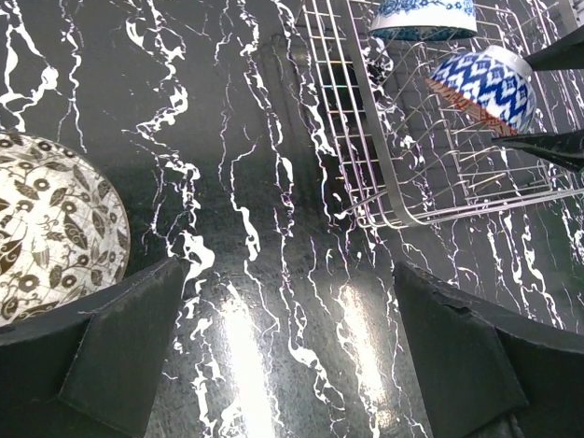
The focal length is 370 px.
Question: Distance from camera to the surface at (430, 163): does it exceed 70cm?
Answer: Nope

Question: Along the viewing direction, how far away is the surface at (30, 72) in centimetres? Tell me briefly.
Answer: Close to 30.1cm.

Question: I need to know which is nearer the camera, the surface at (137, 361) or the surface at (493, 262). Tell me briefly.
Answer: The closer one is the surface at (137, 361).

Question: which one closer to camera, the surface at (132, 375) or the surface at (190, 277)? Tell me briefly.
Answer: I'd say the surface at (132, 375).

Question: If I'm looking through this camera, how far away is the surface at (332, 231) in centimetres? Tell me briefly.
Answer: Roughly 39.2cm.

